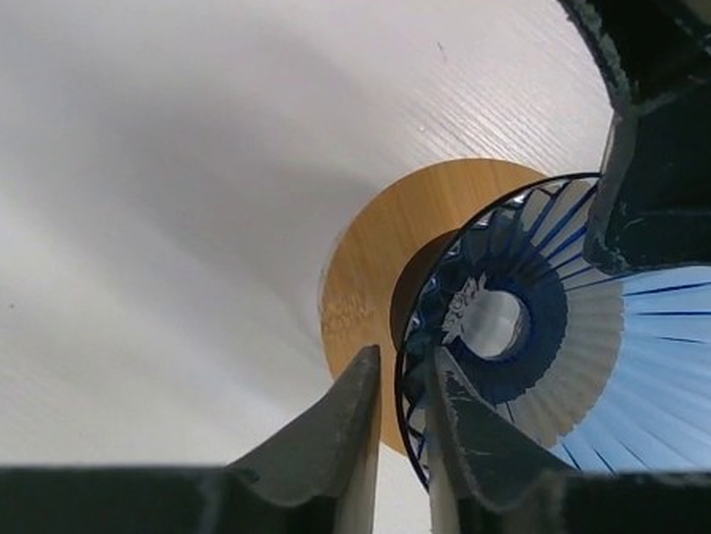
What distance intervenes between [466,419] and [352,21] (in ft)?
0.913

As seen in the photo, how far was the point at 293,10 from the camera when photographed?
32.6 centimetres

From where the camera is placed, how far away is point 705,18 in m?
0.070

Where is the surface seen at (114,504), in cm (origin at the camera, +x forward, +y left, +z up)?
(3.5, 1.3, -1.3)

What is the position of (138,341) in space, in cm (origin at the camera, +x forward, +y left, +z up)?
(32.7, 11.1, -3.8)

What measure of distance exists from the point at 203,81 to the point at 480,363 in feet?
0.670

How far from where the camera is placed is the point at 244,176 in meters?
0.328

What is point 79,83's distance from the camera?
0.320 m

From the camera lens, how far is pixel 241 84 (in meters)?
0.326

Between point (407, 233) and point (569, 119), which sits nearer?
point (407, 233)

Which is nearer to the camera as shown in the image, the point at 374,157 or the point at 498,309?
the point at 498,309

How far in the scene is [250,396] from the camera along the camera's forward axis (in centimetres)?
33.3

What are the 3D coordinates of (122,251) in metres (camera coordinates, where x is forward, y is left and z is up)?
(0.325, 0.117, 0.008)

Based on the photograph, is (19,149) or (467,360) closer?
(467,360)

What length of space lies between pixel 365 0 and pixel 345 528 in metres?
0.307

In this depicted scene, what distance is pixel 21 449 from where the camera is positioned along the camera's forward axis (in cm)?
32.5

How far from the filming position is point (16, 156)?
0.319 m

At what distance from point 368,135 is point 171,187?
0.105 meters

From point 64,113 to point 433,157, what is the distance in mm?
187

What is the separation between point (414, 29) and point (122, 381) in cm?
23.9

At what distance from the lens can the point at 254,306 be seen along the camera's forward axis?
1.085 feet
